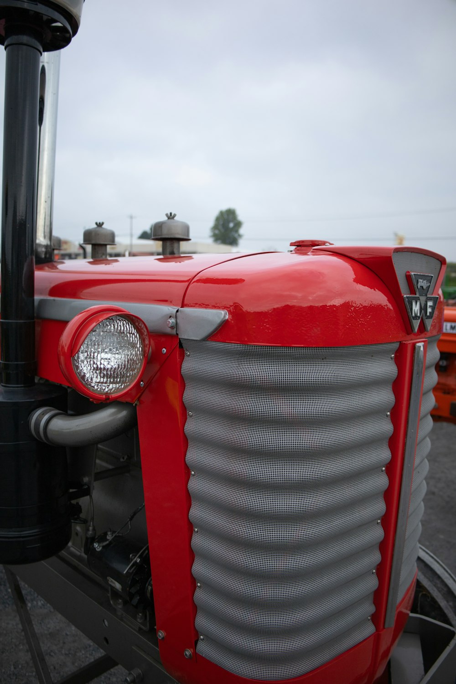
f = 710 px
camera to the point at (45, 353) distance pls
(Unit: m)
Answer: approximately 1.57 meters
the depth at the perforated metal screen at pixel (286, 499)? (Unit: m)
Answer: approximately 1.19 meters
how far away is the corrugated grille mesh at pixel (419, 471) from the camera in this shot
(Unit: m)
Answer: approximately 1.54 meters
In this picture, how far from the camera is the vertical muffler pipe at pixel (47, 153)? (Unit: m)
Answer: approximately 1.90 meters
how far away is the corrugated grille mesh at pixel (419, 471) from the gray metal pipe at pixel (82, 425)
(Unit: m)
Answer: approximately 0.72 meters
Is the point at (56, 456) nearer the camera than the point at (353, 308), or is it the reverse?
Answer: the point at (353, 308)
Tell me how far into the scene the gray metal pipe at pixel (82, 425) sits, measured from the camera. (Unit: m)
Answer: approximately 1.33 meters
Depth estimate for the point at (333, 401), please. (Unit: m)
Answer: approximately 1.21 meters
